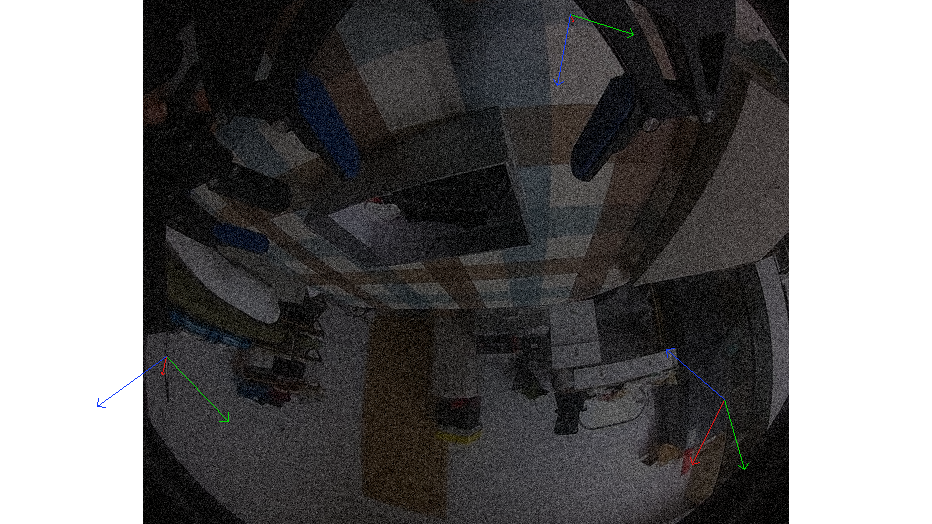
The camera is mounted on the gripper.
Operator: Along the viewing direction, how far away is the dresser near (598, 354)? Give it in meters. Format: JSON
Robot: {"estimate_m": 1.375}
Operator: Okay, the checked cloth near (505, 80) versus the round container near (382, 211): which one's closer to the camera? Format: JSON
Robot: {"estimate": "checked cloth"}
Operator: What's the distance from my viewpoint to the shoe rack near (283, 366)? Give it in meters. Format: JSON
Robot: {"estimate_m": 1.090}
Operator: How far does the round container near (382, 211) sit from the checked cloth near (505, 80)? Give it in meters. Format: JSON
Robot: {"estimate_m": 0.195}
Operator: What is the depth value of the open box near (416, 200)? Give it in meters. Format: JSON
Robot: {"estimate_m": 0.204}
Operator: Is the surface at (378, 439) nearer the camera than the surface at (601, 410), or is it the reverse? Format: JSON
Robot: {"estimate": "surface at (601, 410)"}
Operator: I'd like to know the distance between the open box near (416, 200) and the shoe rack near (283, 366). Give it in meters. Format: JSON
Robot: {"estimate_m": 1.587}
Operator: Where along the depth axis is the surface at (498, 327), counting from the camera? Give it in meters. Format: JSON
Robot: {"estimate_m": 1.430}
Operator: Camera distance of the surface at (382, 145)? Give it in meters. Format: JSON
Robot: {"estimate_m": 0.193}
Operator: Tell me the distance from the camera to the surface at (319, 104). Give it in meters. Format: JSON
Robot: {"estimate_m": 0.061}
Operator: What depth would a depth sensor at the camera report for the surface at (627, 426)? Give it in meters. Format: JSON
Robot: {"estimate_m": 1.320}
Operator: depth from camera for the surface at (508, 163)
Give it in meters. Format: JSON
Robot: {"estimate_m": 0.131}
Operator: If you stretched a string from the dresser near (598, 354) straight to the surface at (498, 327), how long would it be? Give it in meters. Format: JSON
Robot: {"estimate_m": 0.728}
